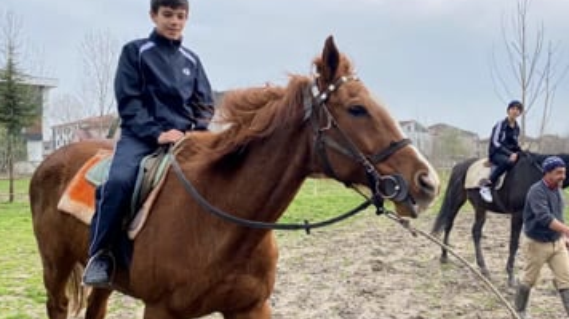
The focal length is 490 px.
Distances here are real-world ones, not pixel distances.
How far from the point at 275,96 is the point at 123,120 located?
34.3 inches

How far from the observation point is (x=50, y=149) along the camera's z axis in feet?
13.1

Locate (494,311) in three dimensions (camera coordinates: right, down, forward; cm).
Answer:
(222, 161, 487)

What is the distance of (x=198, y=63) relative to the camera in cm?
281

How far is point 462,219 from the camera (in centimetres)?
1125

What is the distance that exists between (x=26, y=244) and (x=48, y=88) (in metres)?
2.42

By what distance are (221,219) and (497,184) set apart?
18.0 ft

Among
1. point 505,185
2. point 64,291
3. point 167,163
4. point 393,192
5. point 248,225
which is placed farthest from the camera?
point 505,185

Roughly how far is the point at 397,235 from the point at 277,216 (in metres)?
7.76

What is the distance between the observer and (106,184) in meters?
2.55

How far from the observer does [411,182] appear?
1.86 meters

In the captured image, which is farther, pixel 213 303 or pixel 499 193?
pixel 499 193

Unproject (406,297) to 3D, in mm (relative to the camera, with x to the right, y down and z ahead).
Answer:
(1442, 1627, 5578)

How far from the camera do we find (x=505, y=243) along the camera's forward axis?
8486 millimetres

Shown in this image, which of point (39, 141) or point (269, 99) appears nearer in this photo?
point (269, 99)

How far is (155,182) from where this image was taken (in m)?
2.58

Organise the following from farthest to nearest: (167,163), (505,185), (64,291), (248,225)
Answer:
(505,185) > (64,291) > (167,163) > (248,225)

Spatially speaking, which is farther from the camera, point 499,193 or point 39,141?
point 499,193

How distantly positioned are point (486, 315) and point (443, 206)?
3349 mm

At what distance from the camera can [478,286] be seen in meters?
5.98

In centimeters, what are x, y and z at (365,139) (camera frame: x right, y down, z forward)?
(33, -8, 197)

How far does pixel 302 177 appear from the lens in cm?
220

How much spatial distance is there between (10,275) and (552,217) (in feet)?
18.2
